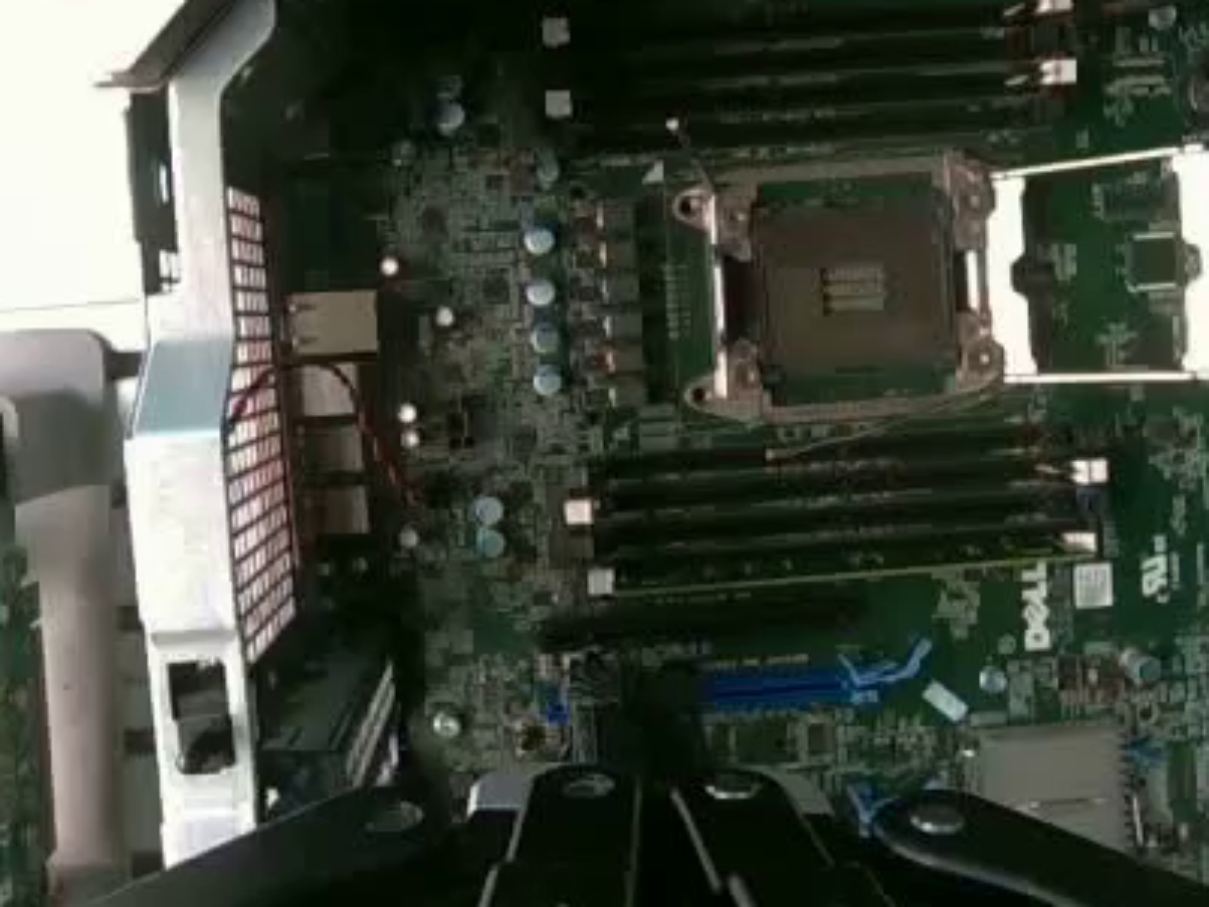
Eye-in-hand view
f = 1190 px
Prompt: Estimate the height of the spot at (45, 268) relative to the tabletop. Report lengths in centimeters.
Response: ~0.0cm

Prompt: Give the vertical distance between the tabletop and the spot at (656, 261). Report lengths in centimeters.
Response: ~1.8cm

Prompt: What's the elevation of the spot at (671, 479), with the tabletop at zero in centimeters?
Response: ~2.0cm

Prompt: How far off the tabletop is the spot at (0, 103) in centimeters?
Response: ~0.0cm

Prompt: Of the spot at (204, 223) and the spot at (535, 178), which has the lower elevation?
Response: the spot at (535, 178)

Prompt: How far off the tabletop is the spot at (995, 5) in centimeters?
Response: ~2.3cm

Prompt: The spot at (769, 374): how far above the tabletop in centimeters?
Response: ~2.0cm

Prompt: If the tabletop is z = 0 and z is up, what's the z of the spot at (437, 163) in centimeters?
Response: ~1.9cm

